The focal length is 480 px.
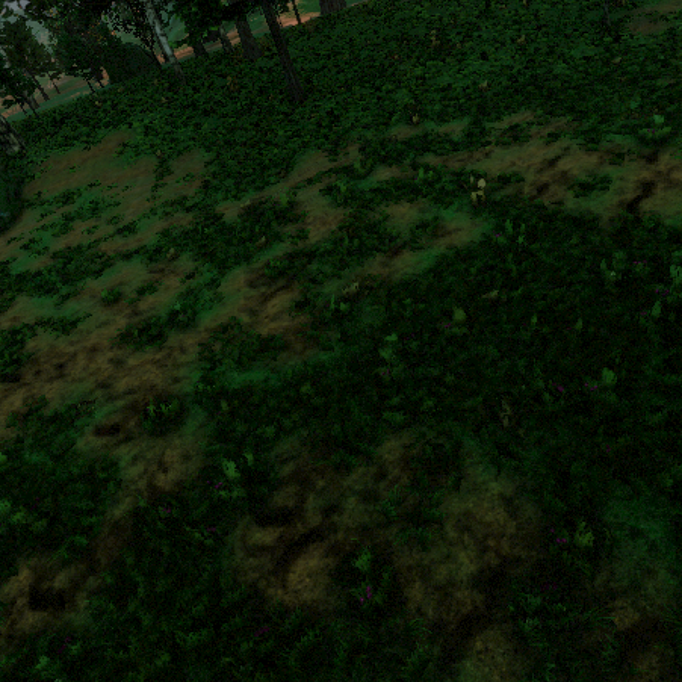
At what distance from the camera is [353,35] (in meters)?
23.9

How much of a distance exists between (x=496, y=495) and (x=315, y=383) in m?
3.35

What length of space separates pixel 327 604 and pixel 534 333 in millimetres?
4580

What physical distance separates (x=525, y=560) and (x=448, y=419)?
6.84 feet

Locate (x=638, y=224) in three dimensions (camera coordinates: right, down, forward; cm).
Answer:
(547, -214, 840)

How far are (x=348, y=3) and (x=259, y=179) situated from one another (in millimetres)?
30977

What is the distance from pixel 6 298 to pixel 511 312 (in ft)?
49.1

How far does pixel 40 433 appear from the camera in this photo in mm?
9643

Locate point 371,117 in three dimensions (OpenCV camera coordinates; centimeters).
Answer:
(120, -857, 1800)

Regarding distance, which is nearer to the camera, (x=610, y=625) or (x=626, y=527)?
(x=610, y=625)

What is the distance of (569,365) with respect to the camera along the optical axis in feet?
21.6

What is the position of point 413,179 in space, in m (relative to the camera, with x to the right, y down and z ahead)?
(1.94, -4.28, 12.42)

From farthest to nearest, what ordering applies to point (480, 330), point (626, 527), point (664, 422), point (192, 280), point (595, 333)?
point (192, 280) > point (480, 330) > point (595, 333) > point (664, 422) > point (626, 527)

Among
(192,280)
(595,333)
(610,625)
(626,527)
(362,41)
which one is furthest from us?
(362,41)

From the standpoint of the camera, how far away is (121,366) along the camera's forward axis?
10.5 m

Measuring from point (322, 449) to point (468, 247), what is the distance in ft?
17.4

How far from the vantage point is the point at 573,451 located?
563 cm

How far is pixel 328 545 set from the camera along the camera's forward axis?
229 inches

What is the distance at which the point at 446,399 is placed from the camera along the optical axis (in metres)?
6.77

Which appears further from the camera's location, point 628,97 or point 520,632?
point 628,97

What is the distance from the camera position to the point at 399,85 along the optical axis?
18.6 metres

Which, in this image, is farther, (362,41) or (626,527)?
(362,41)

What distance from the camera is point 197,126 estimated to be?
71.4ft
